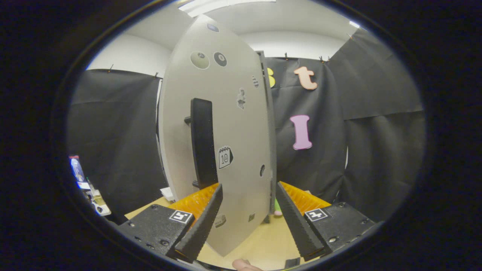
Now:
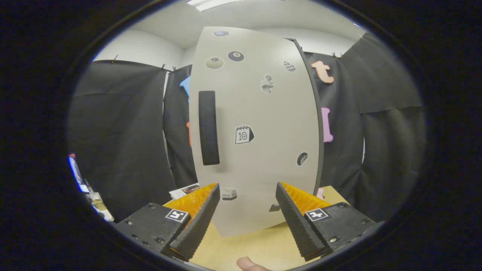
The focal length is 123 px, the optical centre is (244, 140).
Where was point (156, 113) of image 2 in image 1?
[150, 119]
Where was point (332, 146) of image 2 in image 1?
[312, 153]
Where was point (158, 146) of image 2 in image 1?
[152, 149]
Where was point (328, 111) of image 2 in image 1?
[307, 119]
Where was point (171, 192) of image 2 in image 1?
[161, 190]
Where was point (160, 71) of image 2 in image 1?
[153, 79]
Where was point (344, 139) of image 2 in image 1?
[325, 145]
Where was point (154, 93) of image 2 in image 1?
[148, 101]
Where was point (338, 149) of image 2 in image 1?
[318, 155]
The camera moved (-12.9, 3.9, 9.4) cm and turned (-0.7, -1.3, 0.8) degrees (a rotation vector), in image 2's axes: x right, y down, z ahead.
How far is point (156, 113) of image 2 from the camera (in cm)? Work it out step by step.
Match in image 1: (150, 119)
Lens distortion: too large to triangulate
Estimated depth ≈ 84.4 cm
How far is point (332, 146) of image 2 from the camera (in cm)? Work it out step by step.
Match in image 1: (312, 153)
Lens distortion: too large to triangulate
Estimated depth ≈ 82.5 cm
